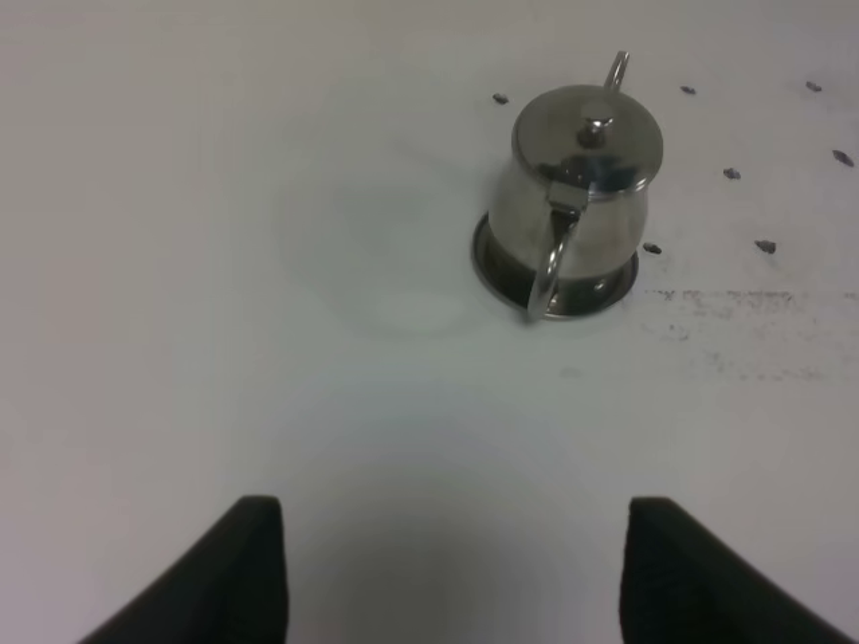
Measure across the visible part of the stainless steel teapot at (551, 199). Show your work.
Actual size ≈ 9.9 cm
Endpoints: (490, 233), (662, 140)
Size in the image = √((662 − 490)² + (233 − 140)²) = 196 px
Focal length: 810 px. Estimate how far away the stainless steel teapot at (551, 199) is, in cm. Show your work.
Distance = focal length × actual size ÷ size in the image = 810 × 9.9 ÷ 196 = 40.9 cm
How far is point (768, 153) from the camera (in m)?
0.536
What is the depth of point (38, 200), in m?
0.466
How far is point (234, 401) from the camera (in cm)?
39.9
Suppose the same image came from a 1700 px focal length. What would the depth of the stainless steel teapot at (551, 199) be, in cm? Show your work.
Distance = focal length × actual size ÷ size in the image = 1700 × 9.9 ÷ 196 = 85.9 cm
